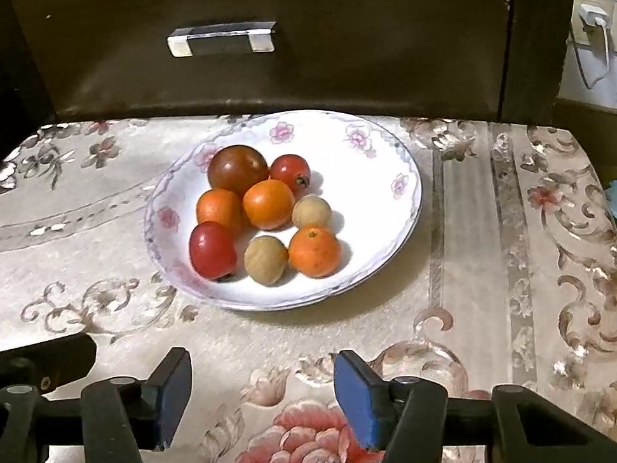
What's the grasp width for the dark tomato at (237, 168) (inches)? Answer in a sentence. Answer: The dark tomato at (237, 168) is approximately 1.6 in in width.
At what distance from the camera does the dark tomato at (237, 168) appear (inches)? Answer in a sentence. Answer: The dark tomato at (237, 168) lies at roughly 12.2 in from the camera.
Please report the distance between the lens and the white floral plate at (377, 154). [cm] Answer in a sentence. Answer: From the lens, the white floral plate at (377, 154) is about 31.7 cm away.
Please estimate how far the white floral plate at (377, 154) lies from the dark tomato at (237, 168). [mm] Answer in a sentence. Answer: The segment joining the white floral plate at (377, 154) and the dark tomato at (237, 168) has a length of 97 mm.
